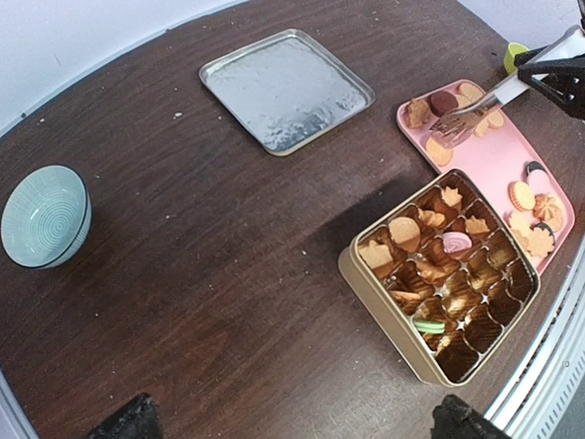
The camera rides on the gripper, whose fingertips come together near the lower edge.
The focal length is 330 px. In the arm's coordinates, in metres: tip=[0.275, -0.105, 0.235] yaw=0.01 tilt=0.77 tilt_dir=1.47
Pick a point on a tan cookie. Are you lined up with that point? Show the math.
Tan cookie: pixel (404, 229)
Going straight down, the gripper lands at: (271, 377)
Error right in the picture ≈ 0.129 m
Error up in the picture ≈ 0.145 m
Picture right, in the arm's axes = (cos(yaw), sin(yaw)) = (cos(0.01), sin(0.01)) = (1.000, 0.010)
Picture up, in the arm's axes = (-sin(yaw), cos(yaw)) = (-0.010, 1.000)
Move = error right × picture right + error up × picture up = 0.129 × (1.000, 0.010) + 0.145 × (-0.010, 1.000) = (0.128, 0.146) m
Goal = tip + move = (0.275, -0.105) + (0.128, 0.146) = (0.403, 0.041) m
Distance to move = √(0.128² + 0.146²) = 0.194 m
Lined up (within 0.02 m)? 0.194 ≥ 0.02, so no
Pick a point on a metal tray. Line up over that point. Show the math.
Metal tray: pixel (281, 84)
Going straight down, the gripper lands at: (271, 377)
Error right in the picture ≈ 0.001 m
Error up in the picture ≈ 0.364 m
Picture right, in the arm's axes = (cos(yaw), sin(yaw)) = (cos(0.01), sin(0.01)) = (1.000, 0.010)
Picture up, in the arm's axes = (-sin(yaw), cos(yaw)) = (-0.010, 1.000)
Move = error right × picture right + error up × picture up = 0.001 × (1.000, 0.010) + 0.364 × (-0.010, 1.000) = (-0.003, 0.364) m
Goal = tip + move = (0.275, -0.105) + (-0.003, 0.364) = (0.272, 0.259) m
Distance to move = √((-0.003)² + 0.364²) = 0.364 m
Lined up to begin with (within 0.02 m)? 0.364 ≥ 0.02, so no
